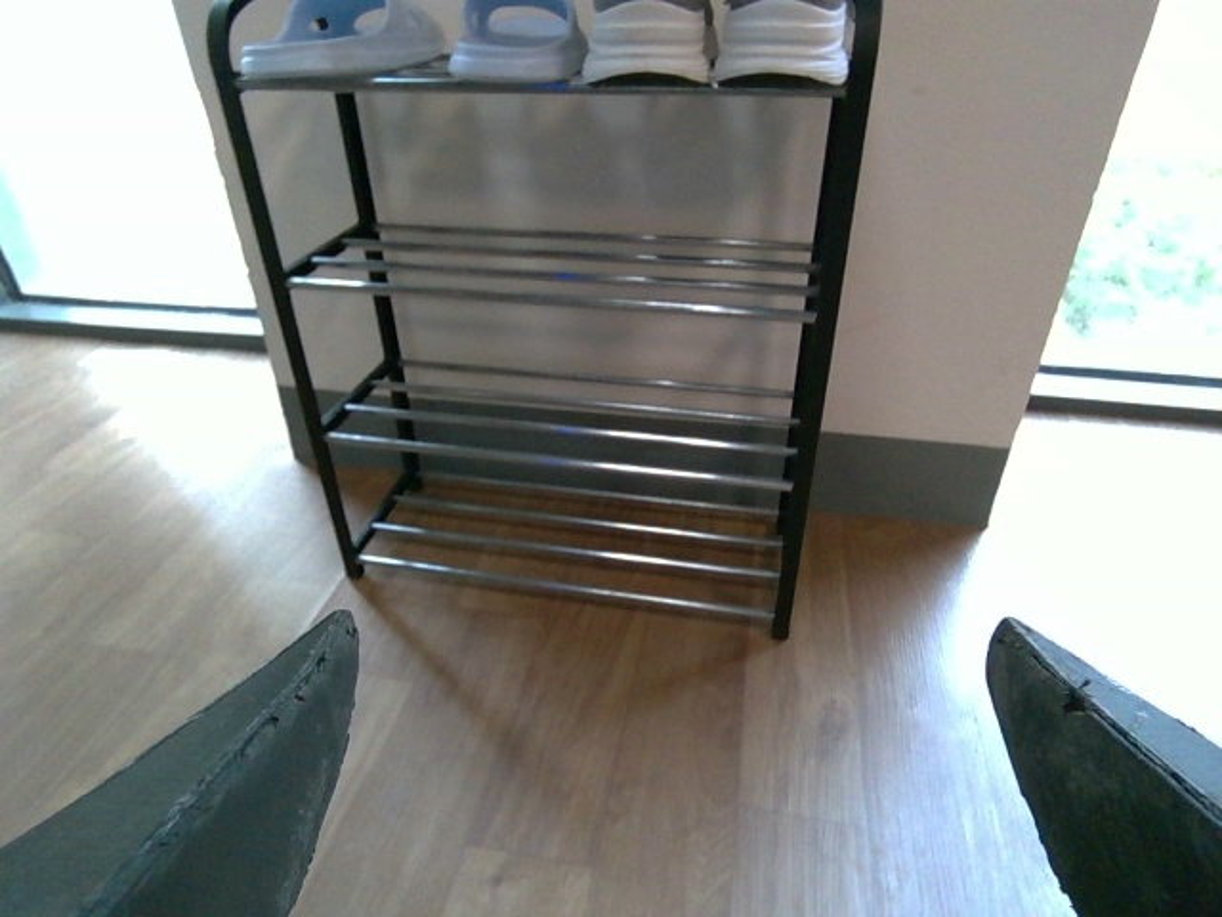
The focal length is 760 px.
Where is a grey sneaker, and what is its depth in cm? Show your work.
Position in the image: (774, 37)
Endpoints: (724, 42), (844, 42)
Apparent size = 844 − 724 = 120 px
Actual size ≈ 7.7 cm
Distance from the camera = focal length × actual size ÷ apparent size = 760 × 7.7 ÷ 120 = 48.8 cm
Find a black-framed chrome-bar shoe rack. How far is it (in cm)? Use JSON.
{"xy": [631, 505], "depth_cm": 99.2}
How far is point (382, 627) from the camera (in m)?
0.804
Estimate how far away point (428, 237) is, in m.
0.880
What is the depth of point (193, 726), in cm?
7.5
